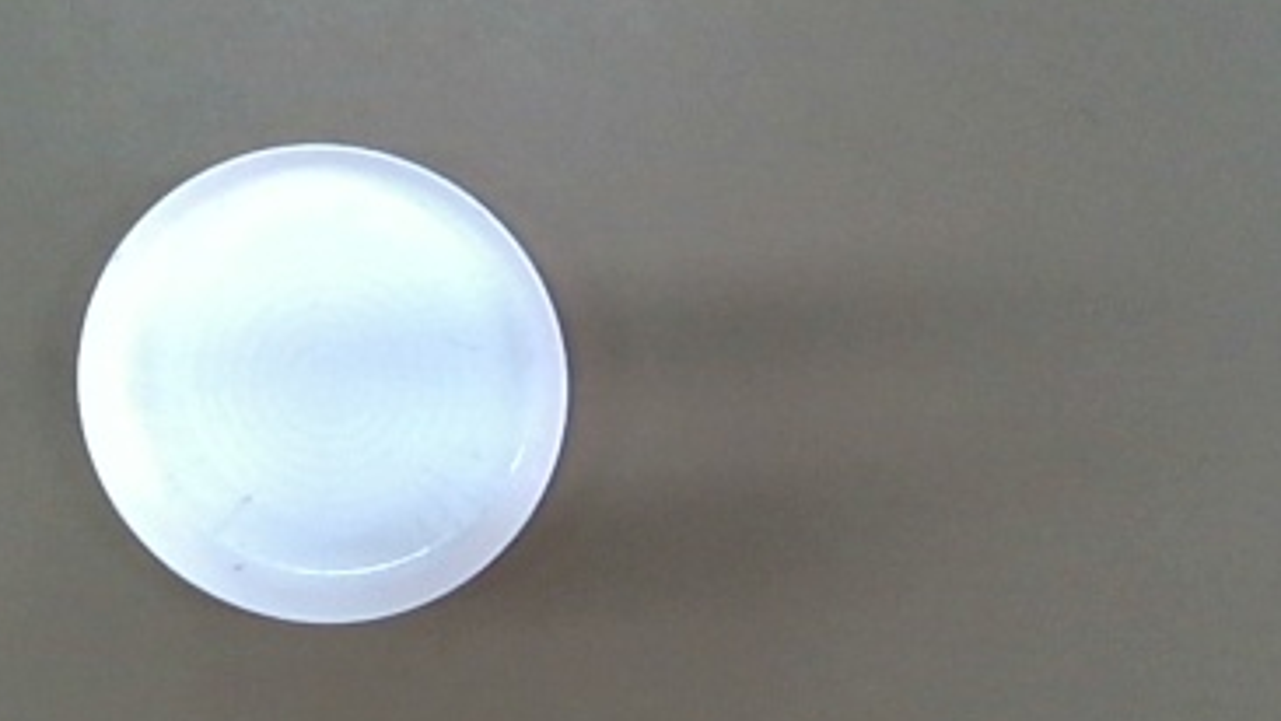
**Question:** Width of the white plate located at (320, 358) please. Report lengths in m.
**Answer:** 0.184

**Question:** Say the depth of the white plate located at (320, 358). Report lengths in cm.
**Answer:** 52.2

